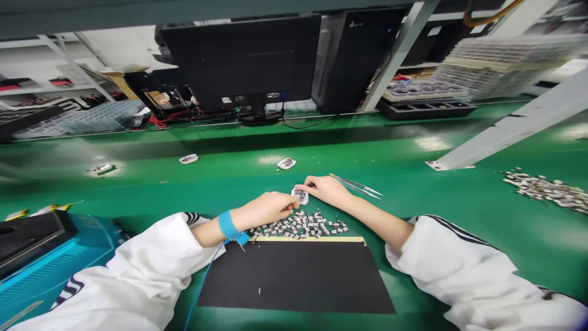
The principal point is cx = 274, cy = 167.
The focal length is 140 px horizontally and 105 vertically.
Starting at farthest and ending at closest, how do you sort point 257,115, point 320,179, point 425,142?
1. point 257,115
2. point 425,142
3. point 320,179

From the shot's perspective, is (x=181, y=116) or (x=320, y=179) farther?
(x=181, y=116)

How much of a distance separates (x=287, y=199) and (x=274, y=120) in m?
0.518

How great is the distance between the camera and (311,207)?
0.974ft

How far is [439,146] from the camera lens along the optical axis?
17.32 inches

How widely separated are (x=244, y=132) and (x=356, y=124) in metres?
0.514

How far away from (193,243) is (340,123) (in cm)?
71.5

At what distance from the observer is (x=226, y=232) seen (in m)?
0.205

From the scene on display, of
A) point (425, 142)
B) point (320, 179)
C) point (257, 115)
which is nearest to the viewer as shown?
point (320, 179)

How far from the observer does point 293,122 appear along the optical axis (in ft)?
2.127

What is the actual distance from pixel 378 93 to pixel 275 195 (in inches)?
26.19

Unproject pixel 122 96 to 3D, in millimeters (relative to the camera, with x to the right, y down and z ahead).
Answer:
(-2062, -1291, 1938)

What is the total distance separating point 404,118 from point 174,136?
3.357ft

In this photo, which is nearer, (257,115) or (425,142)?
(425,142)

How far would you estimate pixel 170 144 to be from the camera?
0.734 meters

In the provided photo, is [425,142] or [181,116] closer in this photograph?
[425,142]

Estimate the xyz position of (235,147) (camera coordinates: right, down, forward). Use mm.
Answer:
(-209, -149, 789)

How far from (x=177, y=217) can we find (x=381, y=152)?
0.540 meters

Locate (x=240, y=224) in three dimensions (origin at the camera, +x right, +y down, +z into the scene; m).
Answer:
(-0.048, 0.111, 0.210)

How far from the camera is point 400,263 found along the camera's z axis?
19.1cm

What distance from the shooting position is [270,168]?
400 mm

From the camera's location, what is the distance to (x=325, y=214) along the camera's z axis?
0.935 feet

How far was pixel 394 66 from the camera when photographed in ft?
1.526
